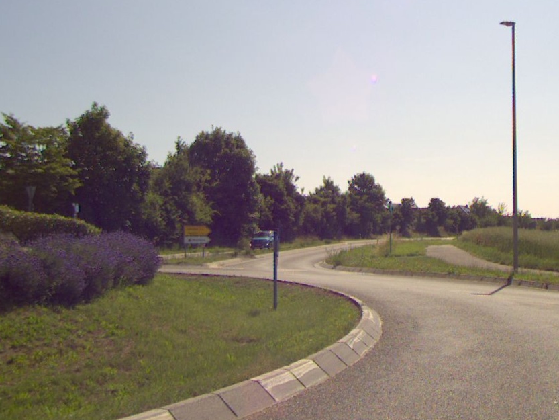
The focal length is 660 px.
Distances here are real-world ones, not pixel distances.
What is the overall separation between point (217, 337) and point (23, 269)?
2606mm

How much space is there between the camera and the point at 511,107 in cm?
2155

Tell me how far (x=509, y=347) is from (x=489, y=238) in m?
31.3

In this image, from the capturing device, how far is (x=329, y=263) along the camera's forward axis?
28190mm

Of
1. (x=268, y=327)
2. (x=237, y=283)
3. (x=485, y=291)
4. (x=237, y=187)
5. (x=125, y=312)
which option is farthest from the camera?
(x=237, y=187)

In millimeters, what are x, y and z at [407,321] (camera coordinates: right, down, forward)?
(1922, 1595, 9725)

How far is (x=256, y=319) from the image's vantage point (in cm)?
1050

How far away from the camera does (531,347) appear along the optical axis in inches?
301

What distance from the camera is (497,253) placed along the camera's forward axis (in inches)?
1202

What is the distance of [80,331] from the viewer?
25.0 feet

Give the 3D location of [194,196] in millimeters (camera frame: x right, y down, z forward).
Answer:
(-6938, -1076, 55648)

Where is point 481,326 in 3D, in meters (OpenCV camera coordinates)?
(2.88, 1.60, 9.18)

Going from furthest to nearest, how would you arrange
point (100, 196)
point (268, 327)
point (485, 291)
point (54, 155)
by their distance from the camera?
point (100, 196), point (54, 155), point (485, 291), point (268, 327)

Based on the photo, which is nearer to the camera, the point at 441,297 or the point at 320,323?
the point at 320,323

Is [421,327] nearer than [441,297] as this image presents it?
Yes

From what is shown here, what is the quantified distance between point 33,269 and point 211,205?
50627 millimetres

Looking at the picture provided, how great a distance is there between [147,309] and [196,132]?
177 ft

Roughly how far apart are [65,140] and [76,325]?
1476 inches

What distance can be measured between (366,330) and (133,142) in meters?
37.4

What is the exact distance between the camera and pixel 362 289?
1479 cm

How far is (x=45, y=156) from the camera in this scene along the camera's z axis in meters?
38.8

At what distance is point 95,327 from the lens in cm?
787

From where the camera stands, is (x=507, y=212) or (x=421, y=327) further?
(x=507, y=212)
